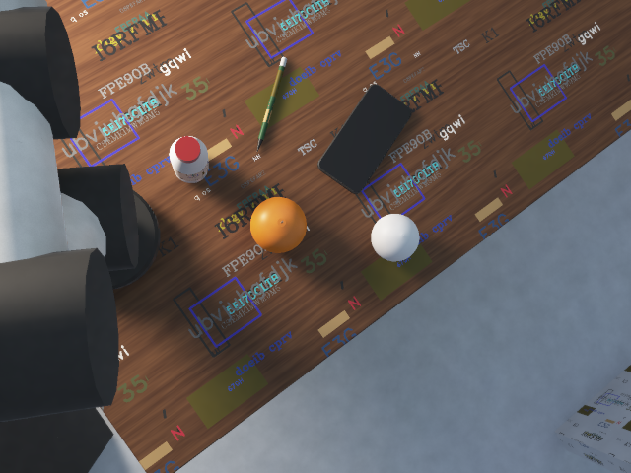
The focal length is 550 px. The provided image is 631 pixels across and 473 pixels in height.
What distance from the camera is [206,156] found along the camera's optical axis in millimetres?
688

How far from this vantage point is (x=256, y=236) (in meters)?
0.71

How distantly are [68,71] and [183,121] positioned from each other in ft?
0.93

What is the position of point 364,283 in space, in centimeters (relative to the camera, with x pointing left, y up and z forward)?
(-7.0, -6.7, 78.6)

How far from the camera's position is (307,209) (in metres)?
0.78

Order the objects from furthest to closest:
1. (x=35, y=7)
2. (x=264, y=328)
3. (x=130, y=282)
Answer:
(x=264, y=328)
(x=130, y=282)
(x=35, y=7)

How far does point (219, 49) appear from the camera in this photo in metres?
0.78

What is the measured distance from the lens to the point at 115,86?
0.75 m

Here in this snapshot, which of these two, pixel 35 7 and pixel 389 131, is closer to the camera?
pixel 35 7

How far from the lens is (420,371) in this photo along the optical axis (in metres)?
1.70

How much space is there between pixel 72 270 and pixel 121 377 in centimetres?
42.4

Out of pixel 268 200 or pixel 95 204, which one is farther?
pixel 268 200

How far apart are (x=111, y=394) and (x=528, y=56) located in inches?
31.03

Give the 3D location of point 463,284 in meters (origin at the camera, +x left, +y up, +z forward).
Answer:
(-0.472, -0.152, 1.749)

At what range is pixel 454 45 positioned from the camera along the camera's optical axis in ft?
2.77

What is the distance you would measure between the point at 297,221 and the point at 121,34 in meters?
0.36

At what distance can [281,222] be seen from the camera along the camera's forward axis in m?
0.69

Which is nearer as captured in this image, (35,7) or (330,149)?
(35,7)

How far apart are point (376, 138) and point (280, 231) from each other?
0.21 meters

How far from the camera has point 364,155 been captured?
2.607 feet

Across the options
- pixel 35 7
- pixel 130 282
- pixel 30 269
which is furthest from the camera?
pixel 130 282

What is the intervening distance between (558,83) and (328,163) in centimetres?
40.2

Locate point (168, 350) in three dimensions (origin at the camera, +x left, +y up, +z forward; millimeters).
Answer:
(196, -151, 730)
